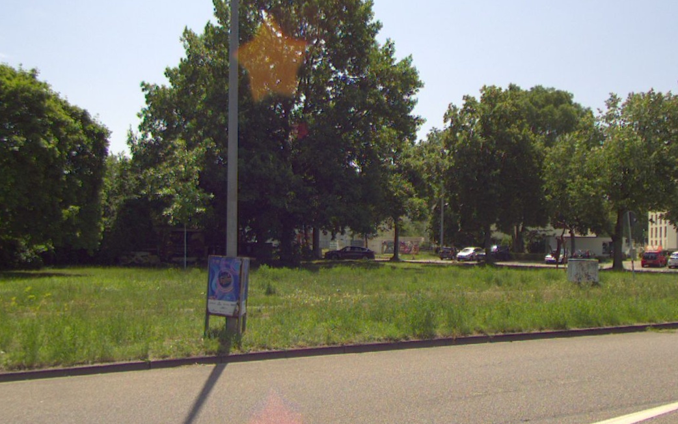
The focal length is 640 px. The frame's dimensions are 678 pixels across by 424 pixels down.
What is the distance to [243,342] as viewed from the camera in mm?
9176

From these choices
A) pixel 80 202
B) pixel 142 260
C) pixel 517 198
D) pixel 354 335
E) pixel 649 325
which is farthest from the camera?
pixel 517 198

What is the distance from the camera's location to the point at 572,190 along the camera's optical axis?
139ft

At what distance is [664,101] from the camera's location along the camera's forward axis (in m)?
42.7

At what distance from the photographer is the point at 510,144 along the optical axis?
168ft

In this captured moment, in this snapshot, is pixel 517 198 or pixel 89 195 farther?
pixel 517 198

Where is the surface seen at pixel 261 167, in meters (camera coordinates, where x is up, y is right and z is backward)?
(2.45, -4.54, -37.04)

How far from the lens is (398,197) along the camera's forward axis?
152 feet

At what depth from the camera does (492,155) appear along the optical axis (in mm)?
48685

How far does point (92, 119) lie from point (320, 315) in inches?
1001

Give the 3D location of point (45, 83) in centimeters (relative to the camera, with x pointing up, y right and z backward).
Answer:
(528, -1259, -2683)

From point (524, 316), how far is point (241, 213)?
32.1 metres

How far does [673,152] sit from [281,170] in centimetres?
2397

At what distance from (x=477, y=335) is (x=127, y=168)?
36.1m

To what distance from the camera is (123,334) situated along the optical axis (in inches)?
352

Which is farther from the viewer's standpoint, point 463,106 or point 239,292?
point 463,106

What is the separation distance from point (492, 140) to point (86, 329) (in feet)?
149

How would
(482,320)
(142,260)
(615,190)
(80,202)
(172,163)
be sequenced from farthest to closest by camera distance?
(142,260) → (615,190) → (172,163) → (80,202) → (482,320)

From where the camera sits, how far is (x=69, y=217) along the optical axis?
29.1m

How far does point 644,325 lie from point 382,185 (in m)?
33.5

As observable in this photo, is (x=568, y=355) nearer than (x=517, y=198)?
Yes

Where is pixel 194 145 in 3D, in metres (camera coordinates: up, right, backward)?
(3.66, -8.39, -36.62)

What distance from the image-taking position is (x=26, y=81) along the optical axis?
26.2 metres
